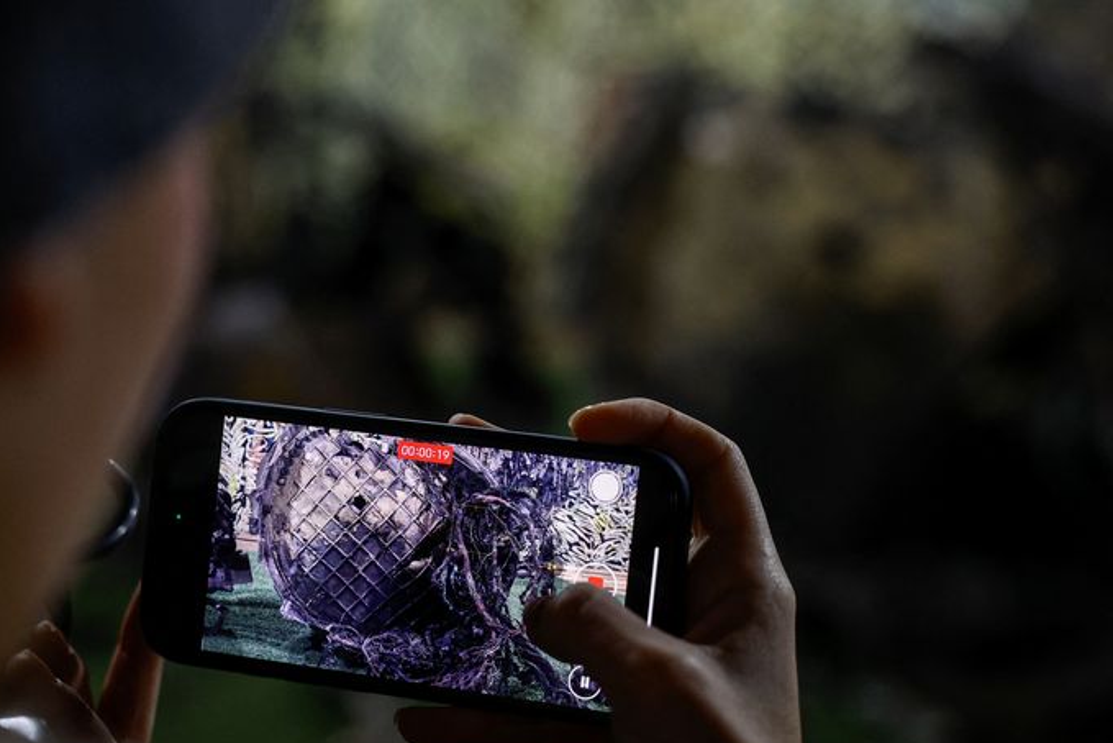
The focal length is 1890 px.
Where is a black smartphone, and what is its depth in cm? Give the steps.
Pixel: (399, 548)
Edges: (148, 538), (684, 563)
Size in pixels = √((684 − 148)² + (563 − 538)²) = 537 px
Physical size ≈ 14.3 cm
Distance = focal length × physical size ÷ size in pixels = 1890 × 14.3 ÷ 537 = 50.3 cm
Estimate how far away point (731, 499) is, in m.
0.492
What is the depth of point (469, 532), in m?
0.505
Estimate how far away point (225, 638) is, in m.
0.502
